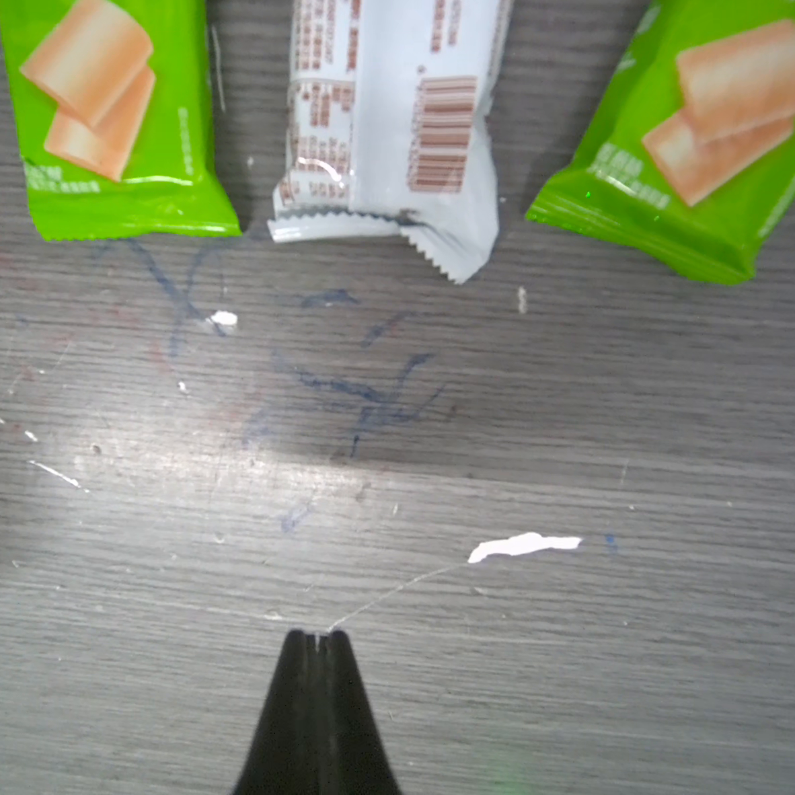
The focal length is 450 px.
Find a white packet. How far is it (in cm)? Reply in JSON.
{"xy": [396, 56], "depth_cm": 9.2}
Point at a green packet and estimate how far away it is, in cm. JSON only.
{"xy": [746, 73], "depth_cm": 9.1}
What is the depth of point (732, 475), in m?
0.130
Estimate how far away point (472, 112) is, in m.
0.094
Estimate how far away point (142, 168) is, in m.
0.103
